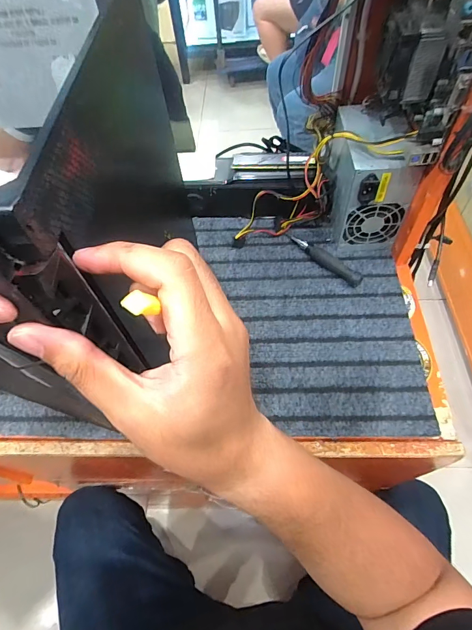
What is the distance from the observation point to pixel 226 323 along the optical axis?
175 mm

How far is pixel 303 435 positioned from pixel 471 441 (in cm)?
100.1

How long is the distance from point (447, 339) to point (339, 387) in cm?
112.8

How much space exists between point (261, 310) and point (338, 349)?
0.120m

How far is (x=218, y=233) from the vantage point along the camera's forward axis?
2.023ft

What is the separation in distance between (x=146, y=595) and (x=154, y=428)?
19.84 inches

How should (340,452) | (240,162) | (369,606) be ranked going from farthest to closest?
1. (240,162)
2. (340,452)
3. (369,606)

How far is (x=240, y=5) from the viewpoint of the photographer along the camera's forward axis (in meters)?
2.238

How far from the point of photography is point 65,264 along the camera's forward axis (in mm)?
161

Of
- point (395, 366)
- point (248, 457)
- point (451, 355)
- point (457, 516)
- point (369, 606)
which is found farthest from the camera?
point (451, 355)

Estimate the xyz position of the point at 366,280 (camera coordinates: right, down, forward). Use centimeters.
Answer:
(19.2, -5.1, 53.8)

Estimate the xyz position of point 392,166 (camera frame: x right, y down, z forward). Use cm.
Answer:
(18.8, -17.7, 43.9)

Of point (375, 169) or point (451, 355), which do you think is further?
point (451, 355)

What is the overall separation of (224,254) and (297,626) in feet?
1.567

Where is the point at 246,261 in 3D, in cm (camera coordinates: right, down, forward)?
(1.7, -8.3, 57.3)

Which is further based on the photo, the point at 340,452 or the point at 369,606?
the point at 340,452

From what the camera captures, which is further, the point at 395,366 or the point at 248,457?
the point at 395,366

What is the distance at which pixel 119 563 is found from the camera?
0.559 meters

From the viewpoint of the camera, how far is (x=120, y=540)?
591 mm

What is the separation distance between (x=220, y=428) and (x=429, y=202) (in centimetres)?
41.6

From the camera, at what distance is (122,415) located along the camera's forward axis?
17.1 cm

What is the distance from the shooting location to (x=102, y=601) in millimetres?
520

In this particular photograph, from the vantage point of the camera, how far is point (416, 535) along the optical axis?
29.9 centimetres
